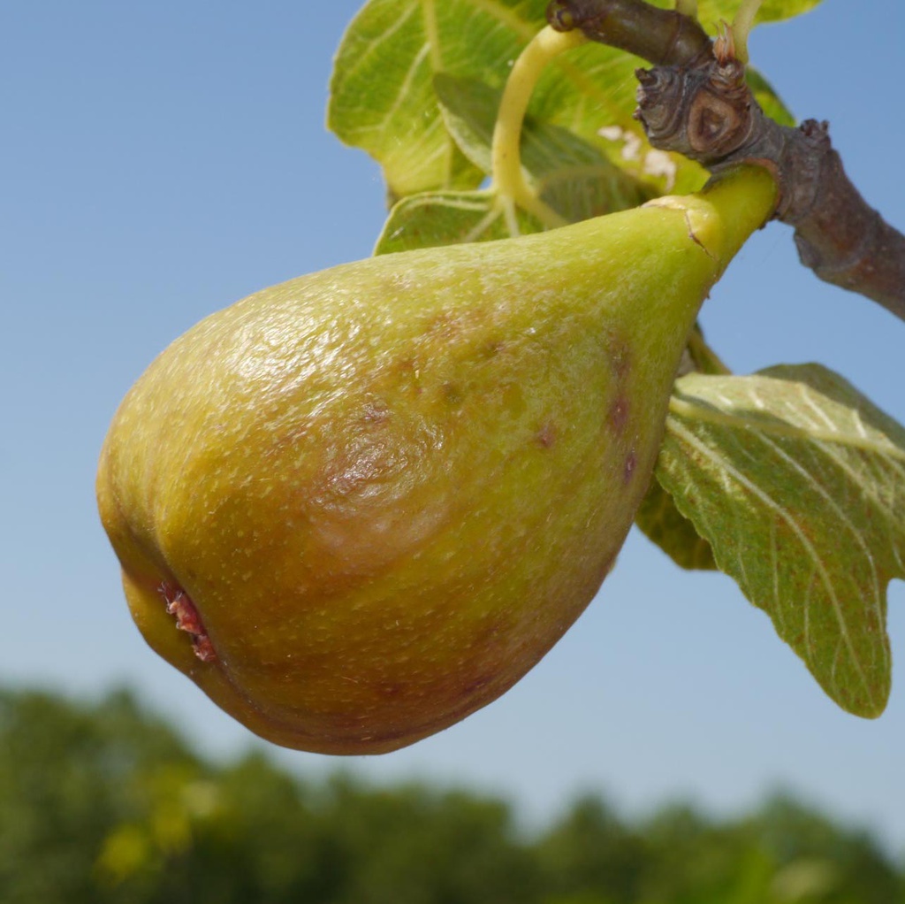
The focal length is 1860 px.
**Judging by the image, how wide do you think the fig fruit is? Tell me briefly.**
Approximately 0.043 m.

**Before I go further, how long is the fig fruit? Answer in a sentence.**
My estimate is 0.072 m.

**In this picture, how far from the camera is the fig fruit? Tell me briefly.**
0.170 m.

